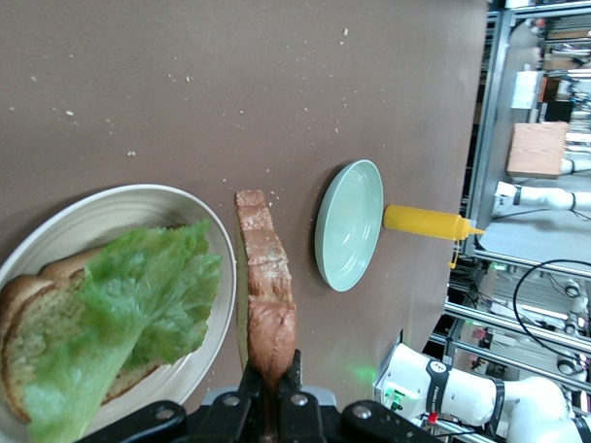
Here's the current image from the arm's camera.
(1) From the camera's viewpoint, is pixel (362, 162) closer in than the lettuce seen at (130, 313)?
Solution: Nope.
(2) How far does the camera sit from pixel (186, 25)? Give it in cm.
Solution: 29.5 centimetres.
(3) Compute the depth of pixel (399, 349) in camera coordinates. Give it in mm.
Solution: 1033 millimetres.
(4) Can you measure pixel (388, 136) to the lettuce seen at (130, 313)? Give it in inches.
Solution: 22.3 inches.
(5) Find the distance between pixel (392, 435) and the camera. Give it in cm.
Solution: 9.7 centimetres.
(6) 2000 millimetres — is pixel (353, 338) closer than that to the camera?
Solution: Yep.
